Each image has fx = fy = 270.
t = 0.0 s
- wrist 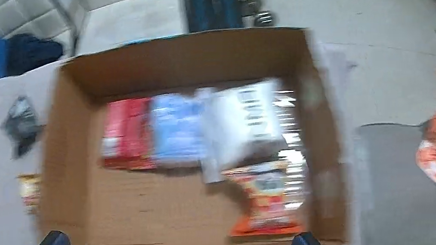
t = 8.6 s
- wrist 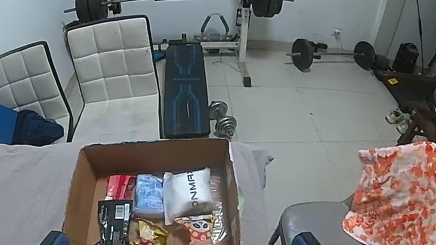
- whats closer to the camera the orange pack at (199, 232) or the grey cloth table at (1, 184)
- Looks like the orange pack.
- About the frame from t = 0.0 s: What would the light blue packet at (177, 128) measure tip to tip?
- That's around 9.9 centimeters.
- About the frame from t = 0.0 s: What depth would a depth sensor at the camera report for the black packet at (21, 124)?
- Around 43.5 centimeters.
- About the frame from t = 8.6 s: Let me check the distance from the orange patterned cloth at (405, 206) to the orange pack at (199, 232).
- About 68.5 centimeters.
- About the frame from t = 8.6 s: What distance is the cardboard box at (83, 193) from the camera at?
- The cardboard box at (83, 193) sits about 56.5 centimeters away.
